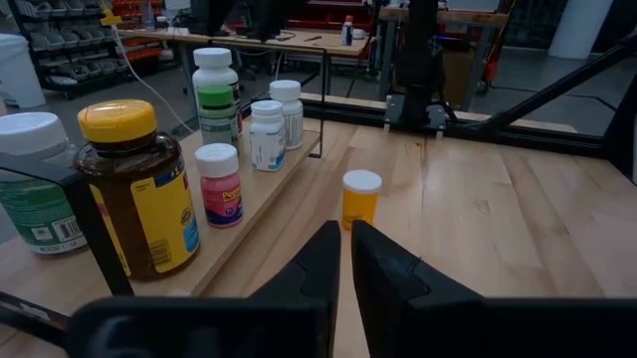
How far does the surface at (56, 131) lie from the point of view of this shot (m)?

~0.256 meters

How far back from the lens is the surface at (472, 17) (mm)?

~1810 millimeters

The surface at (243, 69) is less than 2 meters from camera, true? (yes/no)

no

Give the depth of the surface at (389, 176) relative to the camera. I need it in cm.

~52.1 centimeters

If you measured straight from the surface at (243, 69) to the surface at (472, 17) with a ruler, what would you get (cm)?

~263.8 centimeters

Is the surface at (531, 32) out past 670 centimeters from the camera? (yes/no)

no

